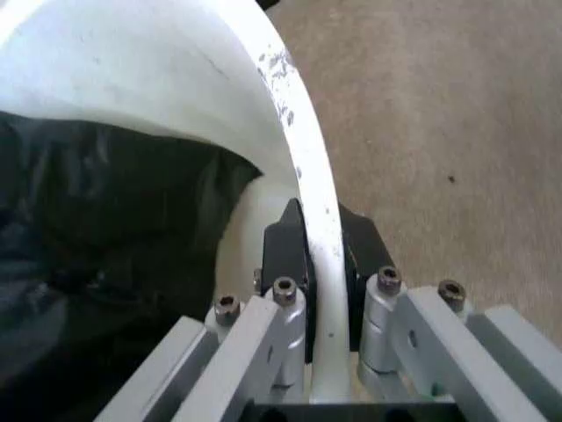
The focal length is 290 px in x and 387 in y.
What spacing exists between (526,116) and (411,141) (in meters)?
0.14

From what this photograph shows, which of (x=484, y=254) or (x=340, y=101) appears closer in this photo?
(x=484, y=254)

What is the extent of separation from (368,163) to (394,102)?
0.08m

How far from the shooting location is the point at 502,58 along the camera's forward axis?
1.228 feet

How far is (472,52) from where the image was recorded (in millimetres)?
388

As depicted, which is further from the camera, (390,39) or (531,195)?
(390,39)

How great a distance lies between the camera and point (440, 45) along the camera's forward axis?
40.4 centimetres

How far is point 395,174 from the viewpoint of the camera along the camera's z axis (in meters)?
0.42

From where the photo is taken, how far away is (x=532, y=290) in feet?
1.15

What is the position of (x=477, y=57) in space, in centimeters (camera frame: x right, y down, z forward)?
(27.2, -15.9, 38.5)

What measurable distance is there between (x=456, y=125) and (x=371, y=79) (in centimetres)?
13.0

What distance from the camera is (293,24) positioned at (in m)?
0.50

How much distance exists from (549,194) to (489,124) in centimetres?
9.4

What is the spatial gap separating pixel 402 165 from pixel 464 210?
3.66 inches

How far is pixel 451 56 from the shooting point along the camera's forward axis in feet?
1.31

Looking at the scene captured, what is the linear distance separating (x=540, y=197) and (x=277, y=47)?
411 mm

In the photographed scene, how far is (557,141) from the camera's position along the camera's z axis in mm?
349

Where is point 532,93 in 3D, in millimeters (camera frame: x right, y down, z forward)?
(326, -114, 360)

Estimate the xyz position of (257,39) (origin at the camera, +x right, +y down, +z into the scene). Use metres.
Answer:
(-0.008, -0.050, 0.110)

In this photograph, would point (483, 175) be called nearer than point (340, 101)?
Yes

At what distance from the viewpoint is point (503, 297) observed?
36.3 centimetres
